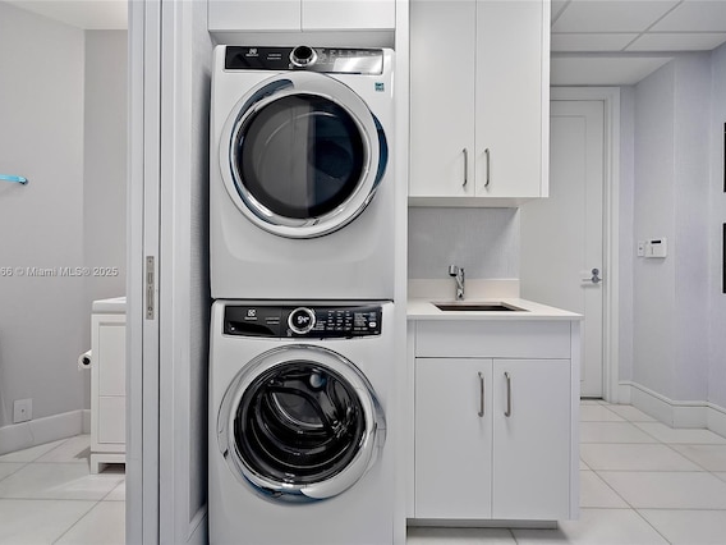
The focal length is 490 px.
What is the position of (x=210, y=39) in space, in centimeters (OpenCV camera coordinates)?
(-57, -88, 183)

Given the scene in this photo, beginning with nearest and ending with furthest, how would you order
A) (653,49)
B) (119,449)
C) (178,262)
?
1. (178,262)
2. (119,449)
3. (653,49)

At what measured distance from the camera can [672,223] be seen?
9.99 ft

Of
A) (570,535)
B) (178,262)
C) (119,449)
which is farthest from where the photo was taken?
(119,449)

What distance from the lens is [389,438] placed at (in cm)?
168

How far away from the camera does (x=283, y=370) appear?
1.65 meters

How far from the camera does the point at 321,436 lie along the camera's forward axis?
5.58 ft

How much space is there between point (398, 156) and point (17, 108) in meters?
2.22

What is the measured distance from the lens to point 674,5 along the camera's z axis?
2.51 meters

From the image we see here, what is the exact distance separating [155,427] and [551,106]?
328 centimetres

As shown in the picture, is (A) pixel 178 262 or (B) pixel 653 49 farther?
(B) pixel 653 49

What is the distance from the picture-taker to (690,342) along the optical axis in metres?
3.04

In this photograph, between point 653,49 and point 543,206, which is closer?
point 653,49

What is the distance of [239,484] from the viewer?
165cm

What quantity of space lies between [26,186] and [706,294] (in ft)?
13.1

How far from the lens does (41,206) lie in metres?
2.66

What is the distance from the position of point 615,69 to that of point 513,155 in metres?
1.74

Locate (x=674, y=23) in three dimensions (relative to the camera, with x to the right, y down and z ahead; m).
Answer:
(1.71, -1.37, 2.68)

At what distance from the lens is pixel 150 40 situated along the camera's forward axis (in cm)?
151

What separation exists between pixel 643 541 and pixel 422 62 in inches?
81.0

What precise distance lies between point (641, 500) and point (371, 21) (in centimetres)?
225

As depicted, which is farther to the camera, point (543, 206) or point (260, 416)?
point (543, 206)

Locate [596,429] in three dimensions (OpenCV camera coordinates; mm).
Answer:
(1436, 963, 3008)
